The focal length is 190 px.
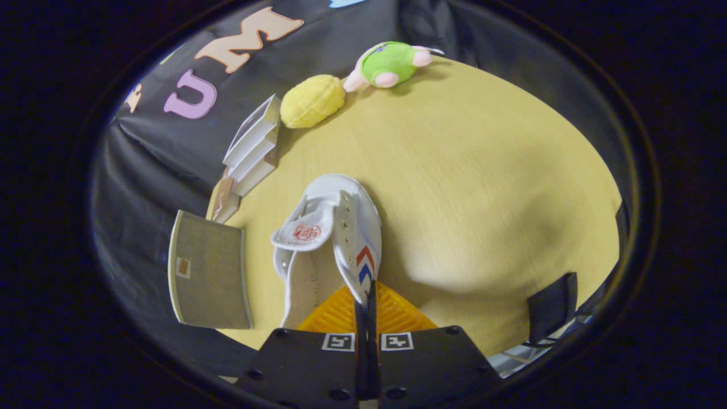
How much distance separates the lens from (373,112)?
0.305 metres

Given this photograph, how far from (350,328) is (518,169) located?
232mm

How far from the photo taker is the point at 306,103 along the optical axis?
30.4 centimetres

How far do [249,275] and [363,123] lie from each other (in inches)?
16.42

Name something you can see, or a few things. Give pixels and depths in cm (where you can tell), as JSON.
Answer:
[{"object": "grey panel", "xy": [207, 278]}, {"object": "yellow plush", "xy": [313, 100], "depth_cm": 30.3}, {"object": "green plush", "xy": [392, 63]}, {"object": "yellow wooden worktop", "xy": [483, 187], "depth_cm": 17.0}, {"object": "white canvas shoe", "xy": [335, 237]}]

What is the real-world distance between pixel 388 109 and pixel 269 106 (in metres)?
0.319

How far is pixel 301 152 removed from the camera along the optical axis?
1.189ft

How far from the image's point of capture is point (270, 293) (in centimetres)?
26.8

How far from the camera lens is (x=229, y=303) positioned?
0.808 ft

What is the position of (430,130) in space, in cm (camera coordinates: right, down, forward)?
(9.0, -13.1, 23.0)

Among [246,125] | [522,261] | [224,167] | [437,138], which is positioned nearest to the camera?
[522,261]

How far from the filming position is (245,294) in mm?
296

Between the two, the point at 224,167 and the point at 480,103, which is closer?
the point at 480,103

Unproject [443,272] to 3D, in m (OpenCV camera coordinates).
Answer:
(0.074, 0.067, 0.162)

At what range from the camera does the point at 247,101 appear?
53.4 centimetres

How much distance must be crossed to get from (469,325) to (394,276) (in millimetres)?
101

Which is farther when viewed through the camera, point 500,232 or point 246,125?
point 246,125

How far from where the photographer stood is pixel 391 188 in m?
0.227
